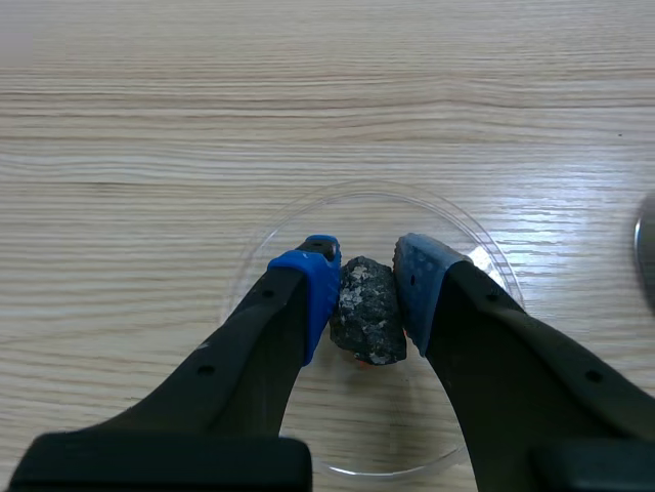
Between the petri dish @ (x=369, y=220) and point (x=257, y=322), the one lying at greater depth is the petri dish @ (x=369, y=220).
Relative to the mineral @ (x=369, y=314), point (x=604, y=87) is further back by 2.3 centimetres.
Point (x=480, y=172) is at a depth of 14.5 centimetres.
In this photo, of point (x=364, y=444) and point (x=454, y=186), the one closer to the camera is point (x=364, y=444).
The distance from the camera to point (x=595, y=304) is 12.5 centimetres.
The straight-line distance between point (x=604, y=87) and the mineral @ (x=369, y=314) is 12.8 centimetres.
